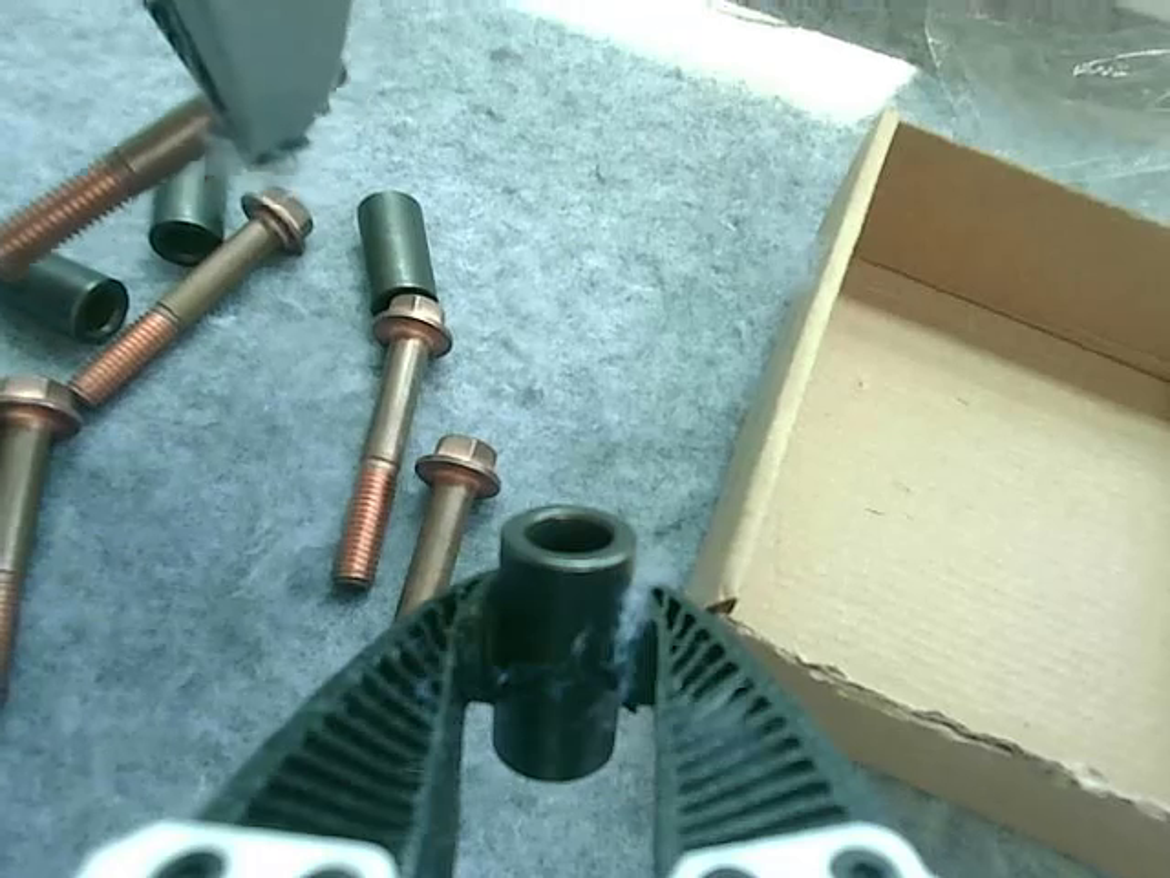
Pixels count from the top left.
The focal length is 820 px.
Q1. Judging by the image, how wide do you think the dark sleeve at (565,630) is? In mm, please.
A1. About 19 millimeters.

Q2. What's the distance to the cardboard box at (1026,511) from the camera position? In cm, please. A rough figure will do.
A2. About 22 centimeters.

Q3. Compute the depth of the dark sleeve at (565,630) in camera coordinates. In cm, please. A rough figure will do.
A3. About 11 centimeters.

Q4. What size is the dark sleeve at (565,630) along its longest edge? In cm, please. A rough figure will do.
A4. About 4 centimeters.

